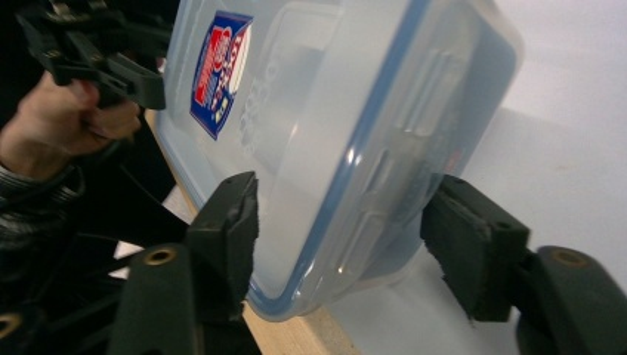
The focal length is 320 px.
Prompt: From the camera, how far is the spot at (423,218)? (Unit: mm)
Response: approximately 95 mm

Prompt: distance from camera to the spot at (407,283)? (Unit: mm)
Response: approximately 142 mm

Prompt: Is distance camera to the spot at (524,172) smaller than 300 mm? True or false?
Response: true

Prompt: Guess how far the spot at (578,200) is from the lens. (Unit: mm)
Response: approximately 115 mm

Prompt: From the camera, how far is the spot at (462,281)? (Unit: mm)
Response: approximately 78 mm

Prompt: How far back from the lens is the spot at (503,255)? (Unit: mm)
Response: approximately 69 mm

